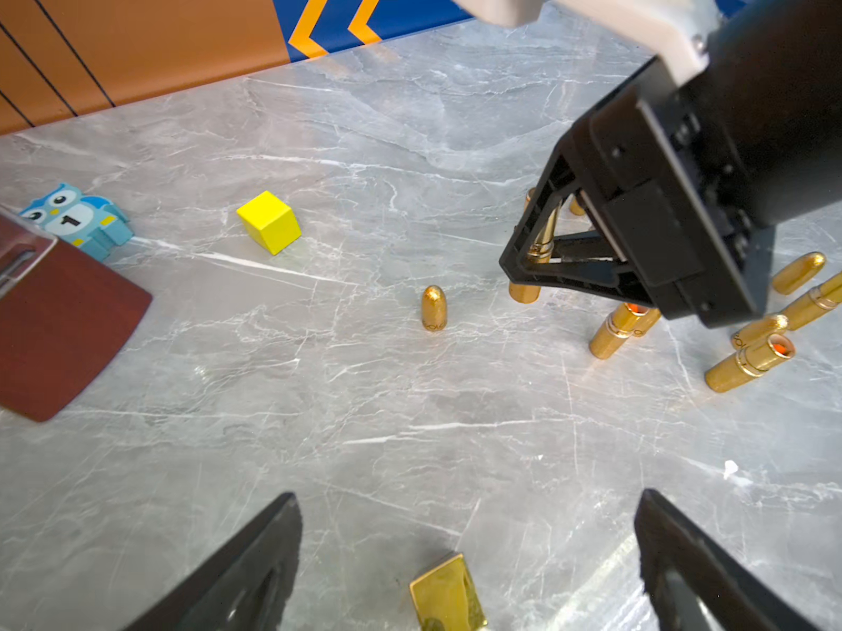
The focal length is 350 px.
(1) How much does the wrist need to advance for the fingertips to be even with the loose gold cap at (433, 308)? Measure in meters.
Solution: 0.160
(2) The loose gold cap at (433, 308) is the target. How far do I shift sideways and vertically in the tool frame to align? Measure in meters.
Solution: left: 0.026, down: 0.025
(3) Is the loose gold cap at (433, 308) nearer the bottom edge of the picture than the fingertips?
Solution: no
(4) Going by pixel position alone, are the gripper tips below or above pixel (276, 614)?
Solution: above
